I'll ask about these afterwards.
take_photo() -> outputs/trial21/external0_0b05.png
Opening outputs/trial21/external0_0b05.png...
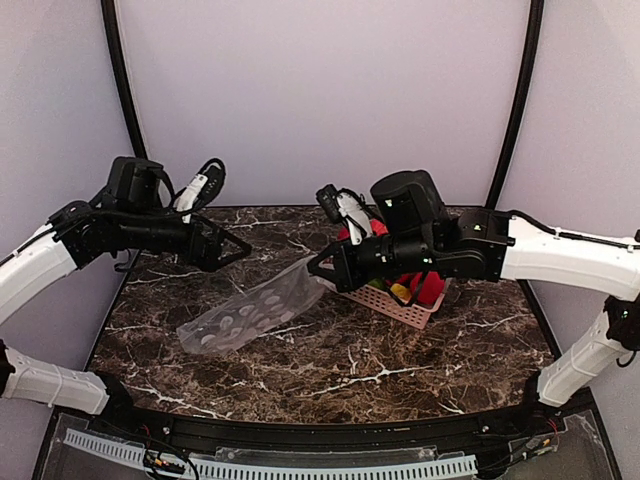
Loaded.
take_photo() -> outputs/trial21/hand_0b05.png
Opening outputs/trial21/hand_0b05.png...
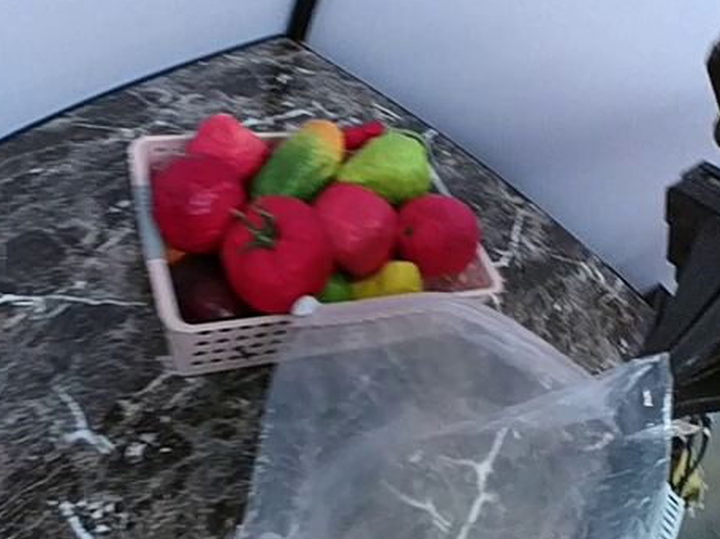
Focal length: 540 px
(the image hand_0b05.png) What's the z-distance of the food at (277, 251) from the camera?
About 34.8 centimeters
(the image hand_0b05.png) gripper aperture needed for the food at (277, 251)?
About 7.2 centimeters
